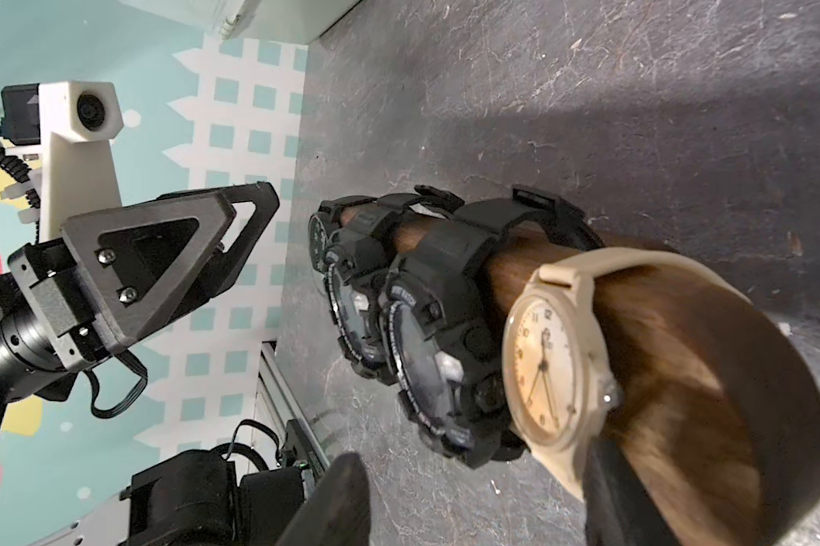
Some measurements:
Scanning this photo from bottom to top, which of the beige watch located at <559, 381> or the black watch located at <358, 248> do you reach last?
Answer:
the black watch
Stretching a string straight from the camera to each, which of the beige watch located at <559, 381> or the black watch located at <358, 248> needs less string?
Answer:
the beige watch
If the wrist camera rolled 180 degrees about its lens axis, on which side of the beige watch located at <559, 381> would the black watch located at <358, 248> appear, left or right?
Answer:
right
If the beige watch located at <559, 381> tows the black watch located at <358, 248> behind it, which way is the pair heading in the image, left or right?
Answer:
right
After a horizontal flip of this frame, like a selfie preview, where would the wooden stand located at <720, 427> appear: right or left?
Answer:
left
